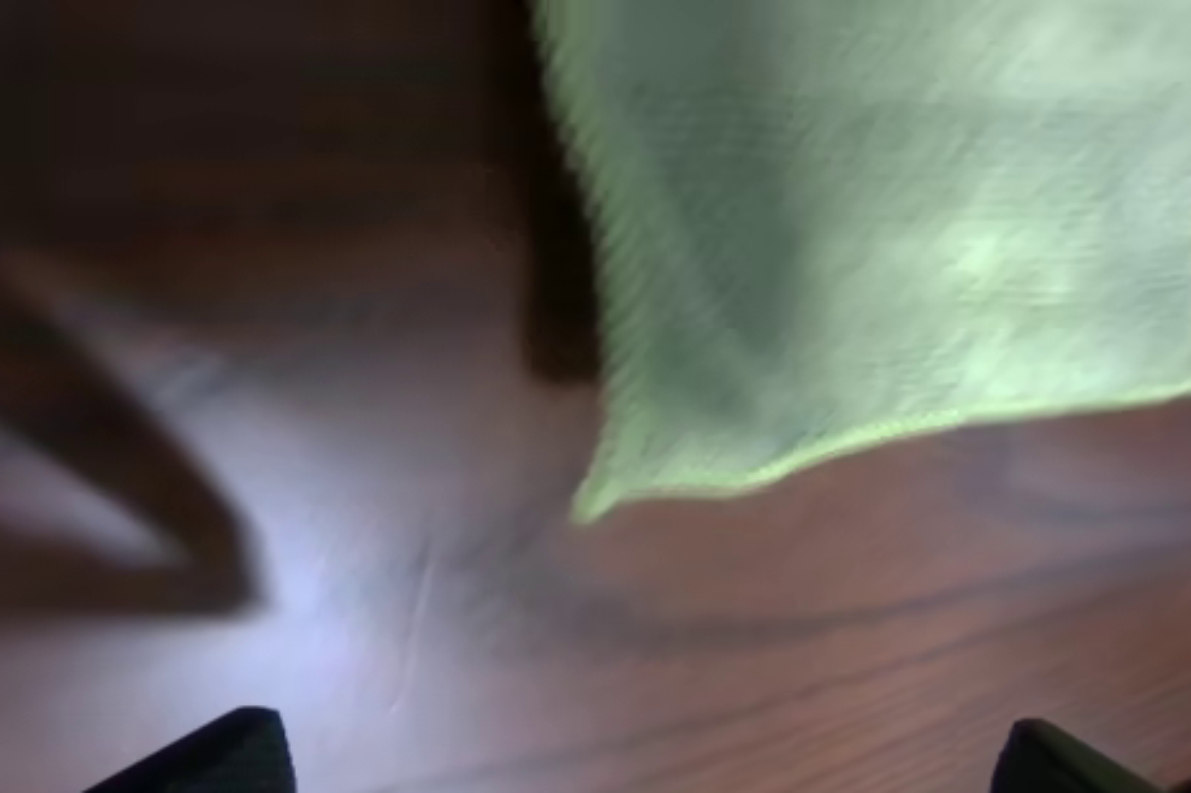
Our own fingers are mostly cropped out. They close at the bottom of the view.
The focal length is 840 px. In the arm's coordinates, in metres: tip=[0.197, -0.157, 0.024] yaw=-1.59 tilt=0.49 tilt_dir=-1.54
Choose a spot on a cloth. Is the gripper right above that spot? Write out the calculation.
Cloth: at (968, 209)
Going straight down, the gripper lands at: (516, 599)
Gap right in the image: about 0.075 m
Gap up in the image: about 0.052 m
Image right, in the arm's axes = (cos(yaw), sin(yaw)) = (cos(-1.59), sin(-1.59)) = (-0.019, -1.000)
Image up, in the arm's axes = (-sin(yaw), cos(yaw)) = (1.000, -0.019)
Move = gap right * image right + gap up * image up = 0.075 * (-0.019, -1.000) + 0.052 * (1.000, -0.019) = (0.051, -0.076) m
Target = tip + move = (0.197, -0.157) + (0.051, -0.076) = (0.248, -0.233) m
Length of the move = sqrt(0.051^2 + (-0.076)^2) = 0.092 m
Lined up (within 0.02 m)? 0.092 >= 0.02, so no
